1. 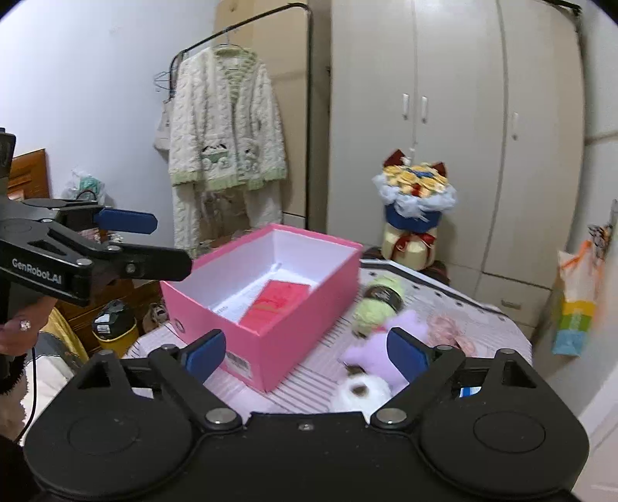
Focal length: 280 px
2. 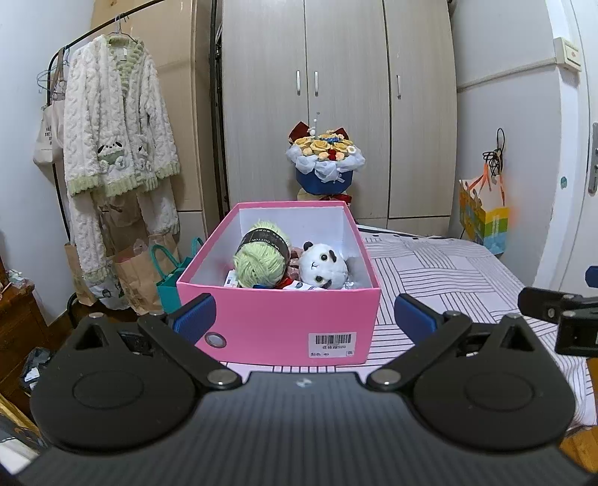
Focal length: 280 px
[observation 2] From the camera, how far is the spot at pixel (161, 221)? 47.9 in
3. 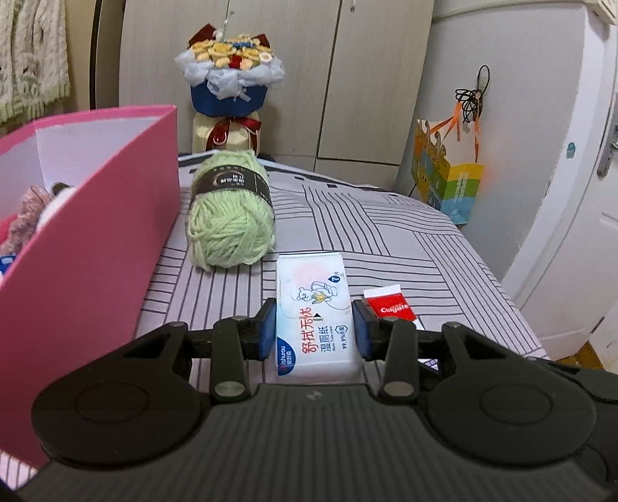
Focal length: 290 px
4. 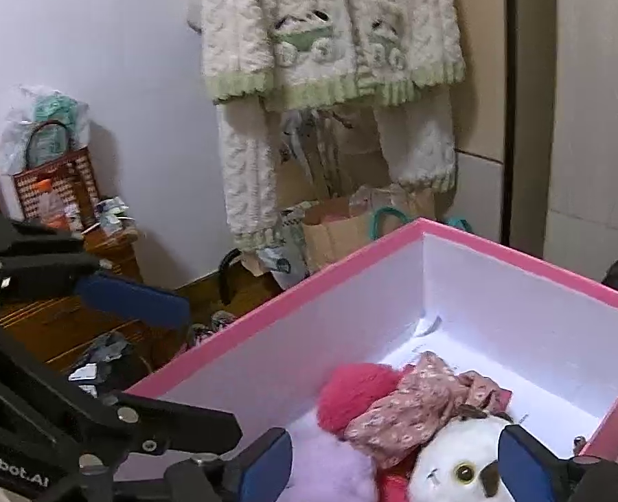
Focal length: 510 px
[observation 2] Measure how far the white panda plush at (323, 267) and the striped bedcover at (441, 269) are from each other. 10.0 in
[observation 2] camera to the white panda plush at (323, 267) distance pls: 15.3 in
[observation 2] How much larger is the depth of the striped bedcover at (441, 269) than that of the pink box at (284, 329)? 8.3 in
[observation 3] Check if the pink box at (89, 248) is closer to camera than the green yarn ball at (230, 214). yes
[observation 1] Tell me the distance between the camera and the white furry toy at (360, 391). 11.0 in
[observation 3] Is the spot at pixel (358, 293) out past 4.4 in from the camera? yes
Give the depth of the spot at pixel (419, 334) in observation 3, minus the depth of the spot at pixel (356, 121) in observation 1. -37.1 in
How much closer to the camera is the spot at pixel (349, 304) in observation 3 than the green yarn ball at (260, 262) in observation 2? 8.1 in
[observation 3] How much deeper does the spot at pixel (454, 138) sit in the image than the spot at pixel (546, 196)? 7.6 in
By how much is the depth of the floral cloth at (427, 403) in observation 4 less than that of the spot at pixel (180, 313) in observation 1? 4.6 in
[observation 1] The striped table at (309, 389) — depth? 14.3 in
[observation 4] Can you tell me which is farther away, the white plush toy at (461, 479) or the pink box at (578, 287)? the pink box
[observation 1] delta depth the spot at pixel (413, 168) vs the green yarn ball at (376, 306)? 16.5 in
